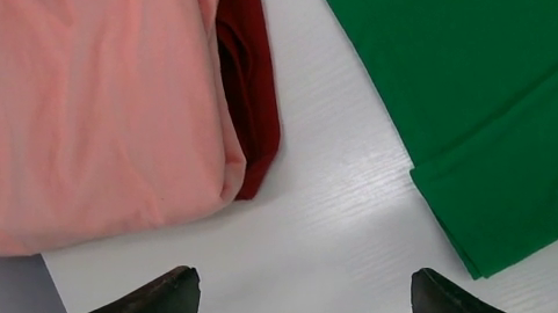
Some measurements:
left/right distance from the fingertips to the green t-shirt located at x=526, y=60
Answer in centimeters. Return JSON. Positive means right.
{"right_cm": 12.2}
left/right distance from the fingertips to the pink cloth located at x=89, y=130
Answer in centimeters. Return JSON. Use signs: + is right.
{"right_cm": -13.9}
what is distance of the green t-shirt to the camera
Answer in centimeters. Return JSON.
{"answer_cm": 25.1}
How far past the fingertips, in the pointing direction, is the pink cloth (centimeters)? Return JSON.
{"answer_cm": 14.6}
